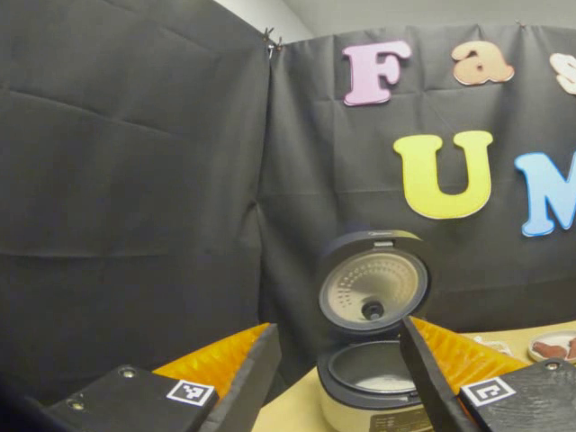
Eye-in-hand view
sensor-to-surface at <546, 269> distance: 67.4 centimeters
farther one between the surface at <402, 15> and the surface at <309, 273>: the surface at <402, 15>
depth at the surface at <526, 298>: 70.9 centimeters
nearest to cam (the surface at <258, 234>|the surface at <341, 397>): the surface at <341, 397>
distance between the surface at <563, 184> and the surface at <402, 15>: 268.1 centimeters
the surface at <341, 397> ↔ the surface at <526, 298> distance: 78.8 centimeters
